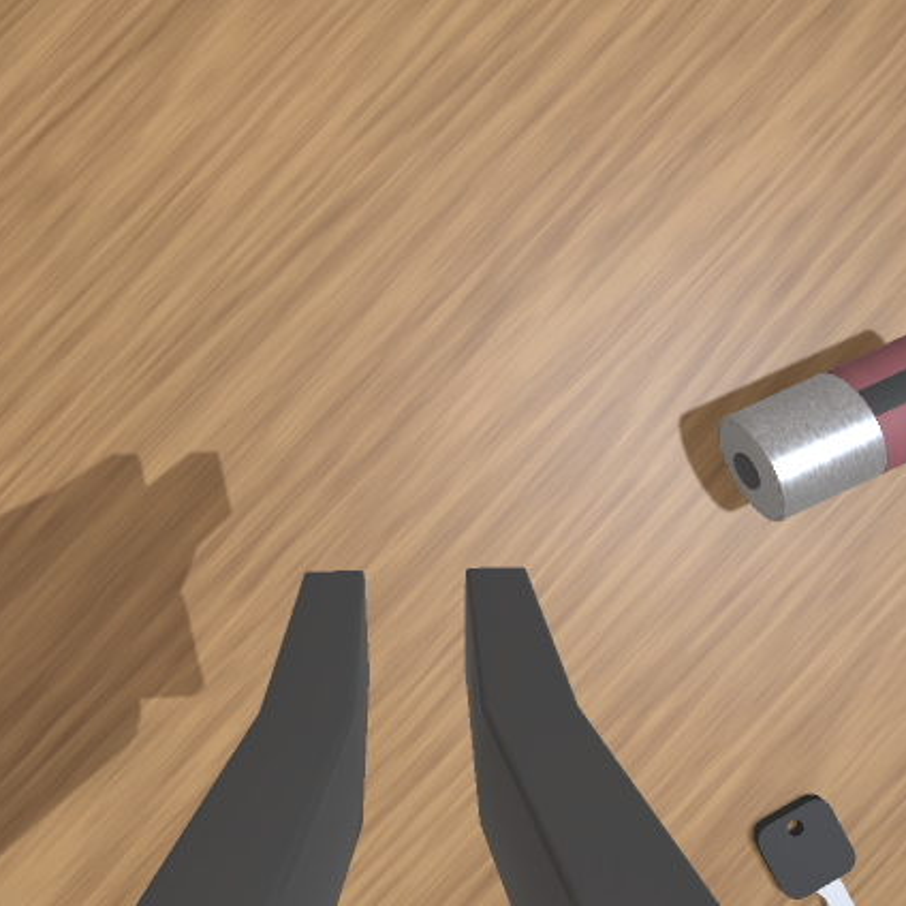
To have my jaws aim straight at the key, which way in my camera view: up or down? Should be down.
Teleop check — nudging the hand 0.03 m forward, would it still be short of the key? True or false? true
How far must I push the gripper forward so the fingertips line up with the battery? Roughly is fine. Estimated 0.09 m.
